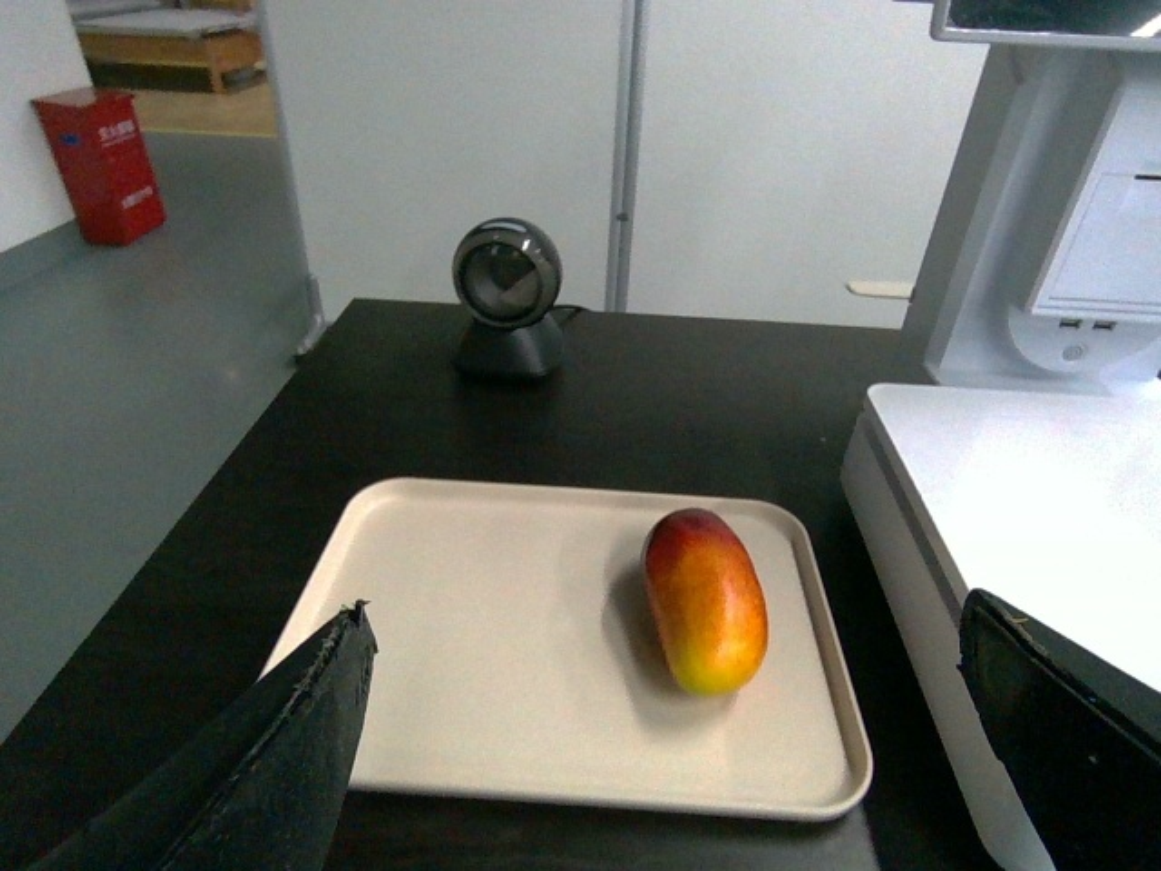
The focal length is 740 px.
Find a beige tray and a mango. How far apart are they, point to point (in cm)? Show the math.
Beige tray: at (521, 685), depth ≈ 38.5 cm
Mango: at (702, 588), depth ≈ 37.3 cm
Gap across the image ≈ 10.8 cm
Depth gap = 38.5 - 37.3 = 1.2 cm
Total distance = √(gap across the image² + depth gap²) = √(10.8² + 1.2²) = 10.9 cm
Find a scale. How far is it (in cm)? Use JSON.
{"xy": [1054, 225], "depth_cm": 46.8}
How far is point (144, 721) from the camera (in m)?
0.362
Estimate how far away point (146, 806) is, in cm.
6.5
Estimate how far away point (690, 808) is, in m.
0.328
